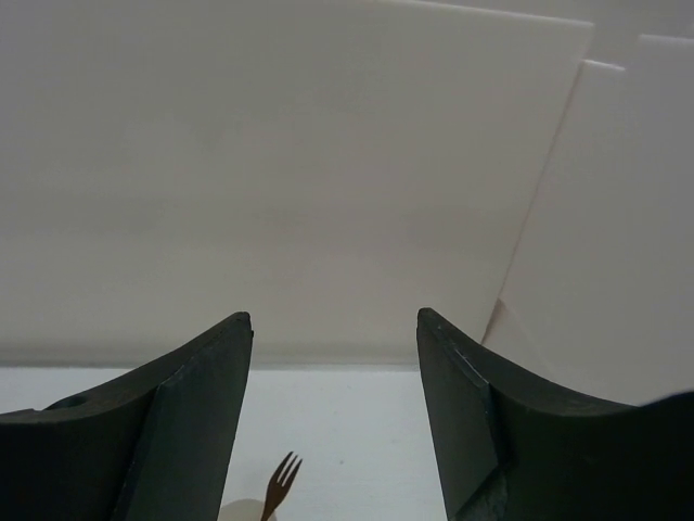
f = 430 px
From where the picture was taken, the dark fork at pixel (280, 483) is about 17.2 inches away.
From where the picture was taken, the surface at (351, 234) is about 24.7 inches away.
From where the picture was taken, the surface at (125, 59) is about 18.6 inches away.
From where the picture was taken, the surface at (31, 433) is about 1.8 inches away.
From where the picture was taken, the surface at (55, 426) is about 2.0 inches away.
